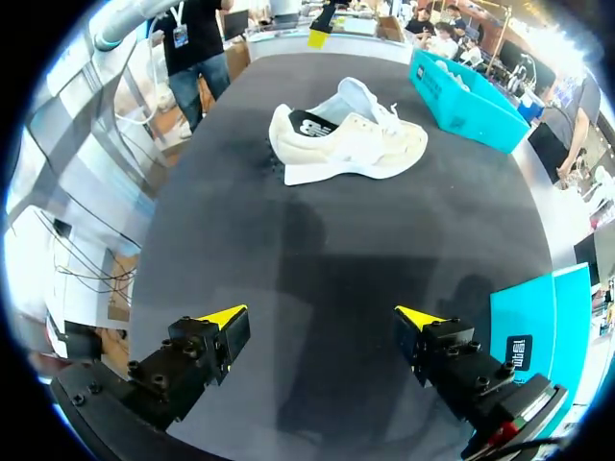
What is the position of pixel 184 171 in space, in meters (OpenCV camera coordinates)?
(-0.296, -0.140, 0.347)

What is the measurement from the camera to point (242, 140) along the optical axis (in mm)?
375

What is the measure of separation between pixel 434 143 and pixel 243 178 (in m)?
0.421

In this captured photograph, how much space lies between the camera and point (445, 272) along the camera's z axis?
0.883 feet

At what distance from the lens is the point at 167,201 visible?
0.318m

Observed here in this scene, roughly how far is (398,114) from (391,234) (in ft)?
1.128

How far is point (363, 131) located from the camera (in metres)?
0.252

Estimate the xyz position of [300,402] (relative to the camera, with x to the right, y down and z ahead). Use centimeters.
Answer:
(-2.8, 22.1, 19.9)

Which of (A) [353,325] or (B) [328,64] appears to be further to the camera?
(B) [328,64]

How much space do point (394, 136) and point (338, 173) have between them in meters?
0.112

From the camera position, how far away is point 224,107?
44.1cm

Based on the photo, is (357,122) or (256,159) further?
(256,159)

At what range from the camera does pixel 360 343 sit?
0.766ft

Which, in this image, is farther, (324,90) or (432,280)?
(324,90)

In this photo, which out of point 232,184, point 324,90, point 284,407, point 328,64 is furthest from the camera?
point 328,64

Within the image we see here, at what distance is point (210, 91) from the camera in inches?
34.77

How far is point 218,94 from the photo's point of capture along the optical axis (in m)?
0.916

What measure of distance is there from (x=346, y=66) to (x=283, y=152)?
0.605m

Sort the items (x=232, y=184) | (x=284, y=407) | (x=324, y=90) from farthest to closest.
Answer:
(x=324, y=90) → (x=232, y=184) → (x=284, y=407)

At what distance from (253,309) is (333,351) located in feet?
0.393

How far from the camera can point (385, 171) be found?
317 millimetres

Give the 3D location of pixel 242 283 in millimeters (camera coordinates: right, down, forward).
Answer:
(-110, 67, 263)

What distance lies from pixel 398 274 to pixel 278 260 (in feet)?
0.559
